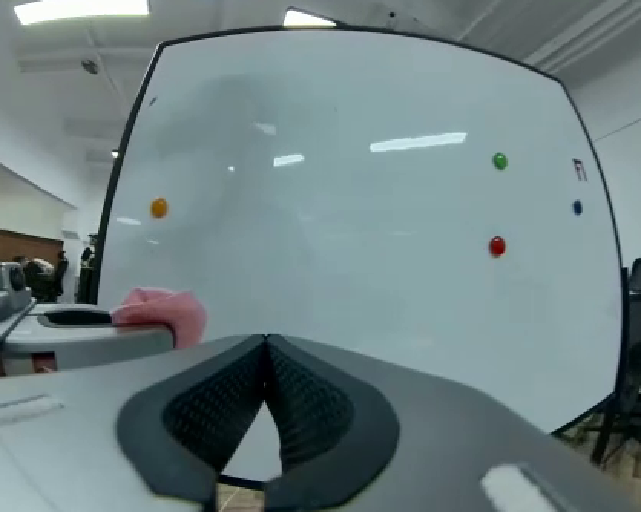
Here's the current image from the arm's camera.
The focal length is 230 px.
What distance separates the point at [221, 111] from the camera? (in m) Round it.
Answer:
0.35 m
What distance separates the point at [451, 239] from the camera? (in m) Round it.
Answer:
0.36 m
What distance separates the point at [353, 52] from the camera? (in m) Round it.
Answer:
0.39 m
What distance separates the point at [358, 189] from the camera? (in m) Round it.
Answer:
0.35 m
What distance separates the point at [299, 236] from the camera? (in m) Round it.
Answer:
0.34 m
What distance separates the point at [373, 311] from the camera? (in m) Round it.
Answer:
0.34 m
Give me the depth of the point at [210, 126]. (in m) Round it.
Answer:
0.34 m
